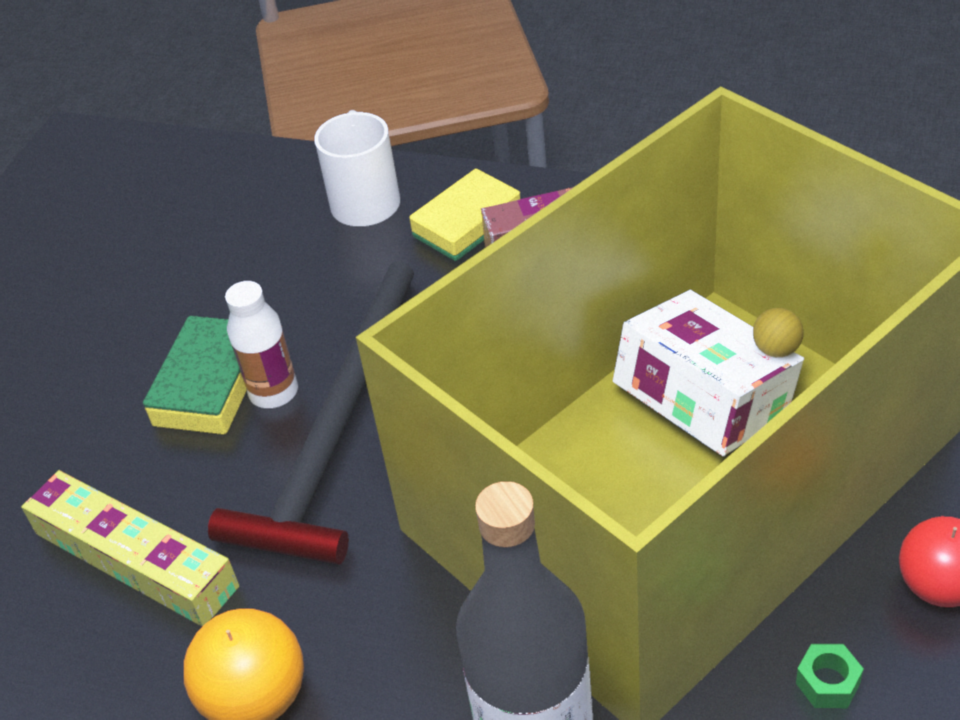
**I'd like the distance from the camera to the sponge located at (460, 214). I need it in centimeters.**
From where the picture was taken, the sponge located at (460, 214) is about 129.1 centimeters away.

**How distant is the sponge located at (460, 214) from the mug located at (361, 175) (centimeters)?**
From the mug located at (361, 175) to the sponge located at (460, 214) it is 10.3 centimeters.

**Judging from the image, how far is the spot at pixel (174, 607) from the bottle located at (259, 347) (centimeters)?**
The Euclidean distance from the spot at pixel (174, 607) to the bottle located at (259, 347) measures 22.8 centimeters.

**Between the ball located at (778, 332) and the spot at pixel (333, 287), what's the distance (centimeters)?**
A straight line from the ball located at (778, 332) to the spot at pixel (333, 287) would be 44.4 centimeters long.

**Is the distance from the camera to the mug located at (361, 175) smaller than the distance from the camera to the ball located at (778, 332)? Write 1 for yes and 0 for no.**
0

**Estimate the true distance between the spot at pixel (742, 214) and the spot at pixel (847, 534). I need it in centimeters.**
The vector from the spot at pixel (742, 214) to the spot at pixel (847, 534) has a length of 28.5 centimeters.

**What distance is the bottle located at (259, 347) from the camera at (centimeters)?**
The estimated depth of the bottle located at (259, 347) from the camera is 112.0 centimeters.

